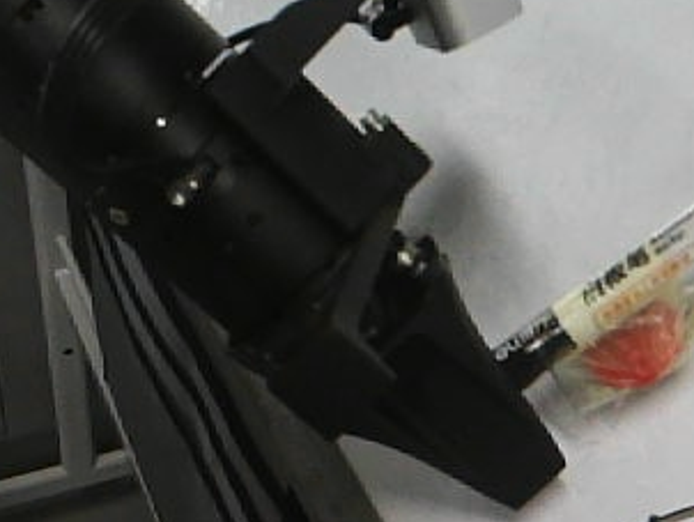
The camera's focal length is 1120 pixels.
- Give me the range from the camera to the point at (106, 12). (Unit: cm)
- 27.5 cm
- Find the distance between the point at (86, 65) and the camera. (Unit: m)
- 0.274 m
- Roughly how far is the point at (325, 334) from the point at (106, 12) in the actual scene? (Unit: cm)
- 9.2 cm
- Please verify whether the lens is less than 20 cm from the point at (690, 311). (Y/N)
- N
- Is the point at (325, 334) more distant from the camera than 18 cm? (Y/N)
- Y
